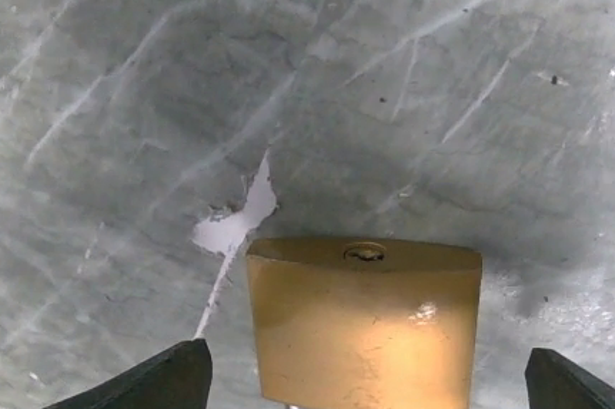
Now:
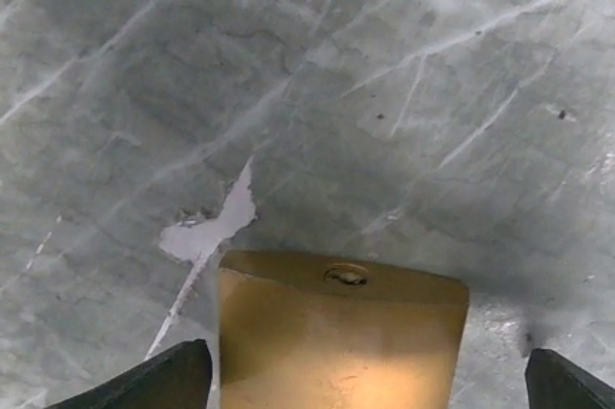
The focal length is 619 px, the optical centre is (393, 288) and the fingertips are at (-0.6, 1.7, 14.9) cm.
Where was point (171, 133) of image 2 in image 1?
[193, 135]
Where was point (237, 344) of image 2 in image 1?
[269, 326]
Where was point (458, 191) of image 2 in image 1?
[463, 164]
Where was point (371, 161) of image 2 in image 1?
[378, 143]
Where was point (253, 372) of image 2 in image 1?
[286, 351]
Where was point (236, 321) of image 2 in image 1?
[265, 304]
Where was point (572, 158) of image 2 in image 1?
[569, 121]
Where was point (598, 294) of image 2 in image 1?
[610, 250]
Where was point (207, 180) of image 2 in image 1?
[230, 175]
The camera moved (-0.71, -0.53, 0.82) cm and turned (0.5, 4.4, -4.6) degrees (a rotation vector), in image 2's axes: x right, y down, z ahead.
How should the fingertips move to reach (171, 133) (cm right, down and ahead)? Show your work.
In image 1: (193, 135)
Lens distortion: small
Without the rotation = (193, 135) rotated by (-0.5, -4.4, 4.6) degrees = (153, 119)
Parallax in x = 153 - 171 = -18 px
Pixels from centre = 153 - 393 = -240 px
Depth = (focal length * move right - pixels from centre * move ahead) / parallax = (619 * (-0.71) - (-240) * 0.82) / (-18) = (-439.49 - (-196.8)) / (-18) = -242.69 / (-18) = 13.5 cm
Right of the camera = (x - centre x) * depth / focal length = (171 - 393) * 13.5 / 619 = -4.8 cm
Down from the camera = (y - centre y) * depth / focal length = (133 - 288) * 13.5 / 619 = -3.4 cm
Offset = (right, down, depth) - fingertips = (-4.8, -3.4, 13.5) - (-0.6, 1.7, 14.9) = (-4.2, -5.1, -1.4) cm
If I closed now, would that point be between the fingertips? no
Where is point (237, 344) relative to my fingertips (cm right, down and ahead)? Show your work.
In image 1: (269, 326)
Lens distortion: small
Without the rotation = (269, 326) rotated by (-0.5, -4.4, 4.6) degrees = (216, 320)
Parallax in y = 320 - 344 = -24 px
Pixels from centre = 320 - 288 = 32 px
Depth = (focal length * move down - pixels from centre * move ahead) / parallax = (619 * (-0.53) - 32 * 0.82) / (-24) = (-328.07 - 26.24) / (-24) = -354.31 / (-24) = 14.8 cm
Right of the camera = (x - centre x) * depth / focal length = (237 - 393) * 14.8 / 619 = -3.7 cm
Down from the camera = (y - centre y) * depth / focal length = (344 - 288) * 14.8 / 619 = 1.3 cm
Offset = (right, down, depth) - fingertips = (-3.7, 1.3, 14.8) - (-0.6, 1.7, 14.9) = (-3.1, -0.4, -0.1) cm
If I closed now, would that point be between the fingertips? maybe
